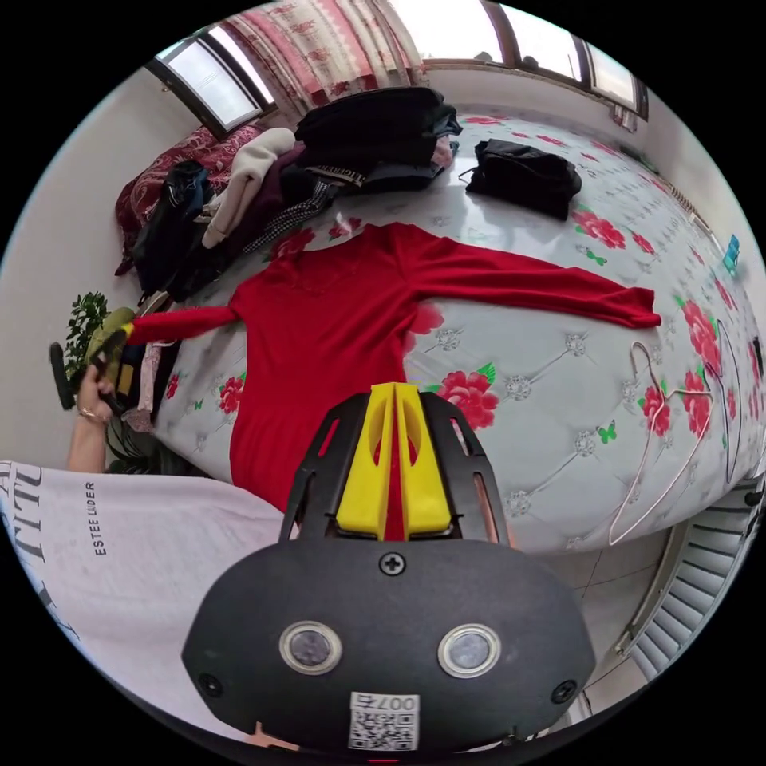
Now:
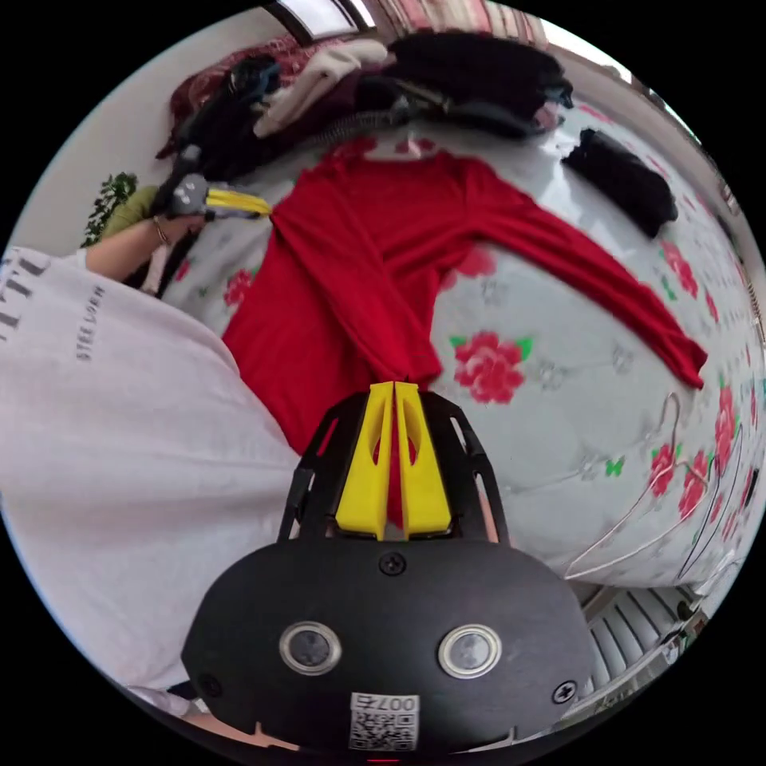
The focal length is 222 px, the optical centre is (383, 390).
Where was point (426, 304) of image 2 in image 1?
[397, 368]
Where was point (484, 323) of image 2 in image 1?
[449, 366]
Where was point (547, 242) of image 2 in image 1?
[477, 275]
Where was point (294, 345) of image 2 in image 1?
[299, 435]
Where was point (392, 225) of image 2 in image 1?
[348, 309]
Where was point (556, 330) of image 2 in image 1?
[509, 347]
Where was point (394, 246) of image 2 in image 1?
[355, 327]
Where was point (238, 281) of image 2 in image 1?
[231, 389]
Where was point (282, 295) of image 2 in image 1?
[275, 395]
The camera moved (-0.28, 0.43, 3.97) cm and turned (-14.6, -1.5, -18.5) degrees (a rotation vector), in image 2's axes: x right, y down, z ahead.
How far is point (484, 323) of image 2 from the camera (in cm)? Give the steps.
In image 1: (449, 366)
Lens distortion: too large to triangulate
Estimated depth ≈ 21.4 cm
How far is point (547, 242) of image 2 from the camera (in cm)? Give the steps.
In image 1: (477, 275)
Lens distortion: too large to triangulate
Estimated depth ≈ 18.9 cm
